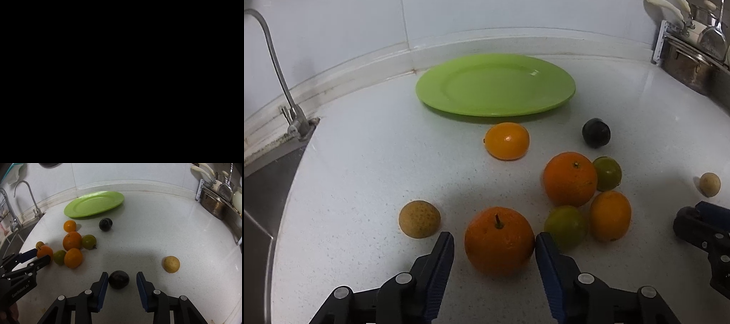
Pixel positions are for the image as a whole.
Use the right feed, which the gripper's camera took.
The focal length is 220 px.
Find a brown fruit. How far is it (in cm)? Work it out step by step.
Pixel: (419, 223)
Opposite edges: (419, 199), (419, 239)
Span in the image = 239 - 199 = 40 px
True span ≈ 2.5 cm
Distance = focal length · true span / span in the image = 220 · 2.5 / 40 = 13.8 cm
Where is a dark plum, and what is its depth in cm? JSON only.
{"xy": [595, 132], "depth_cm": 18.9}
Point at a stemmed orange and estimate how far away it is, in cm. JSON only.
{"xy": [498, 241], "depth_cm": 10.3}
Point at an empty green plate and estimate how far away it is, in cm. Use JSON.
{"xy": [497, 82], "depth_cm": 28.9}
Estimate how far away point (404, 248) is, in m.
0.137
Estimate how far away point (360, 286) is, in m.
0.115
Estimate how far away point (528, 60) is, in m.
0.326
